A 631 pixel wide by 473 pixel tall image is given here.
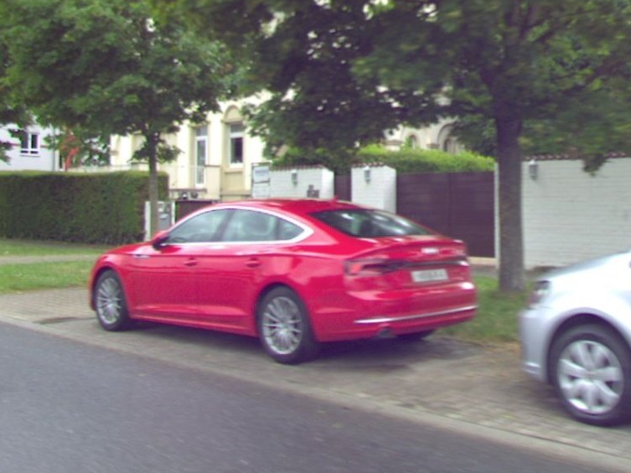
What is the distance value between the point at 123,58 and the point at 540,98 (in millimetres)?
7765

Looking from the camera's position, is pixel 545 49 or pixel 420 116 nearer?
pixel 545 49

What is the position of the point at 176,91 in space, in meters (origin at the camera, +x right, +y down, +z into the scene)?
(-2.57, -2.67, 16.05)

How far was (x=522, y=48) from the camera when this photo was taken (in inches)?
405

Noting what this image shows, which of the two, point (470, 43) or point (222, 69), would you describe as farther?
point (222, 69)

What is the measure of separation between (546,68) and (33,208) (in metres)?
23.4

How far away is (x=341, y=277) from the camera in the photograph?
6.72 m

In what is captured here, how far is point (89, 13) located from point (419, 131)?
6.32 m

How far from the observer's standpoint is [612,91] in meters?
8.60

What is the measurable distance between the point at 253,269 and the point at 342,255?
3.24 ft

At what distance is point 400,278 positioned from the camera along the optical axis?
6.79m

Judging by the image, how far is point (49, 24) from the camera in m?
14.5

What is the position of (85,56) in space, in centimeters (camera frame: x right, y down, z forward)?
(-380, -295, 1443)

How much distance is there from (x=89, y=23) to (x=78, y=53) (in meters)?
1.07

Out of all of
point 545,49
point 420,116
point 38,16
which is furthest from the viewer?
point 38,16

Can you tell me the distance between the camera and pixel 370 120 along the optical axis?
9239 mm

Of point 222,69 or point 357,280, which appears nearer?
point 357,280

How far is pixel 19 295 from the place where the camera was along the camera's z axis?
1322 cm

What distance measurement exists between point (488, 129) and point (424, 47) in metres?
2.60

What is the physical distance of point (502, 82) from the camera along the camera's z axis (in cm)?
876

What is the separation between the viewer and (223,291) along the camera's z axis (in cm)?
769

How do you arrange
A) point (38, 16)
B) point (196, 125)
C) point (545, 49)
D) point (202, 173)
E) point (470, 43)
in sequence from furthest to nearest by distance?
1. point (202, 173)
2. point (196, 125)
3. point (38, 16)
4. point (545, 49)
5. point (470, 43)

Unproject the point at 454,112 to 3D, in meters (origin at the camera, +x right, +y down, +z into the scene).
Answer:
(1.70, -1.46, 9.93)
